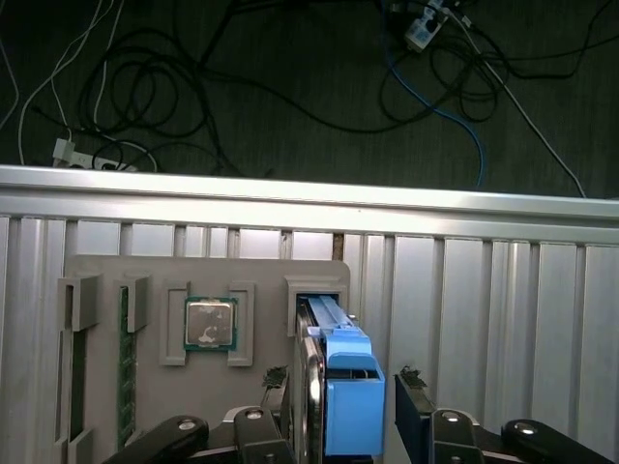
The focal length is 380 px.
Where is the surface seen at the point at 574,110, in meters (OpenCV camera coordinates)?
(0.813, -0.386, 1.157)

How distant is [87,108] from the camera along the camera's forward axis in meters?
1.073

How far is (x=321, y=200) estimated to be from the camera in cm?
29.1

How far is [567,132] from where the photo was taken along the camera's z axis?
115.7 cm

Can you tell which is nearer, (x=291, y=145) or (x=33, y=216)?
(x=33, y=216)

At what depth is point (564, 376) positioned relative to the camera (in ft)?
0.995

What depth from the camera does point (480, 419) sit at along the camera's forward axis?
29.8 centimetres

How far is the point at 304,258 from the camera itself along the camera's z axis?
0.952ft

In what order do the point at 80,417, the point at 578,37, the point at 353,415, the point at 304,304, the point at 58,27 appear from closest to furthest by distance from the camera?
the point at 353,415, the point at 304,304, the point at 80,417, the point at 58,27, the point at 578,37

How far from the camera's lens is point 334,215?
0.293 meters

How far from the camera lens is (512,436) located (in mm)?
99

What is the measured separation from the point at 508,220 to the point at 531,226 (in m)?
0.019

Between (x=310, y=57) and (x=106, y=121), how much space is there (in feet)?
1.996

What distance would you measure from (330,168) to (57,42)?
85.2 centimetres

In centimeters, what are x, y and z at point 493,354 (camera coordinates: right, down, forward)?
(14.6, 9.3, 30.0)

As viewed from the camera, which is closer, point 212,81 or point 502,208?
point 502,208

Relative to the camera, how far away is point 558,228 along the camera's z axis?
0.995 feet

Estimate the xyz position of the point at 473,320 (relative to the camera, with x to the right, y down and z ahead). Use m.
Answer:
(0.129, 0.066, 0.299)

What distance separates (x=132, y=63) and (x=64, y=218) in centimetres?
98.4

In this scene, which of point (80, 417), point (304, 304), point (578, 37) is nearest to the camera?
point (304, 304)

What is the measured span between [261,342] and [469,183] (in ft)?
3.353

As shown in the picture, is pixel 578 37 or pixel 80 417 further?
pixel 578 37

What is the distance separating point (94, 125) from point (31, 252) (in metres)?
0.952
